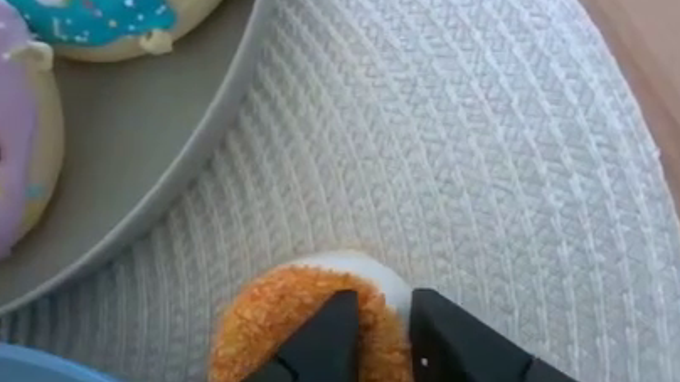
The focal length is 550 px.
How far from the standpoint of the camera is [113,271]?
13.1 cm

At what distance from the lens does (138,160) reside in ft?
0.44

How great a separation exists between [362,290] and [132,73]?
0.273 feet

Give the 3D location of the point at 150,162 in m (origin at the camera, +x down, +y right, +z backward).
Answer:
(-0.007, -0.046, -0.134)

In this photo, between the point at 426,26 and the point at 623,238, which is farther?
the point at 426,26

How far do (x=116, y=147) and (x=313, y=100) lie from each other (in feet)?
0.17

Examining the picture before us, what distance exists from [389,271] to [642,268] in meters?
0.05

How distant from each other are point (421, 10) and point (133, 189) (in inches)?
3.26

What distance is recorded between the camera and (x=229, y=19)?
13.5 centimetres

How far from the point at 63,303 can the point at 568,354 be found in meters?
0.12

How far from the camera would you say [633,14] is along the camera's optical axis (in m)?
0.13

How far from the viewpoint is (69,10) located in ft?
0.40

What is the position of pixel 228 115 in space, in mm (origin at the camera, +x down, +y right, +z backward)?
(-17, -26, -127)

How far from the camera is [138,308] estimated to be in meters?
0.13

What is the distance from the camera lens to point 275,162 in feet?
0.44

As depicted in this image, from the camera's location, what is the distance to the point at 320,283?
105 millimetres

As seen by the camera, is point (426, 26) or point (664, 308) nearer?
point (664, 308)

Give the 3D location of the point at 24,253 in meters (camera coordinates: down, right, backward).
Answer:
(0.015, -0.078, -0.132)

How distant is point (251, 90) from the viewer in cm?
13.5

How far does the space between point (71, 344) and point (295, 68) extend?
87mm
